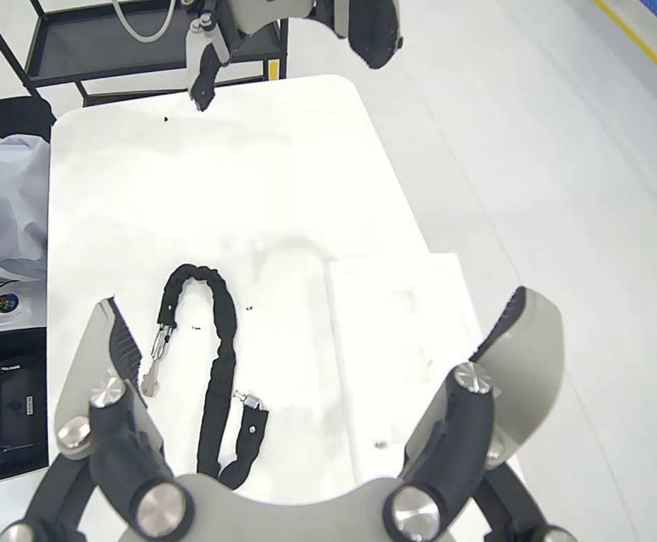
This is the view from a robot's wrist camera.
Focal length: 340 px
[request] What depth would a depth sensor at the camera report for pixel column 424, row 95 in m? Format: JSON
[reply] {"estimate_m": 1.64}
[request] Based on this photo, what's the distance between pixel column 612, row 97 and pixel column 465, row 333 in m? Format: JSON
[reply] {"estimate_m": 2.19}
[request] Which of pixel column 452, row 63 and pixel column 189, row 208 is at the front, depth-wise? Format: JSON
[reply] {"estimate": "pixel column 189, row 208"}
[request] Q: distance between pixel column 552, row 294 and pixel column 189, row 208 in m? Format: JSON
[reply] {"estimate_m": 1.32}
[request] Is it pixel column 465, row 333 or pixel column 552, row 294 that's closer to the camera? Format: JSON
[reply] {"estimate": "pixel column 465, row 333"}
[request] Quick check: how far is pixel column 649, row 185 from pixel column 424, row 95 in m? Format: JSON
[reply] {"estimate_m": 1.16}
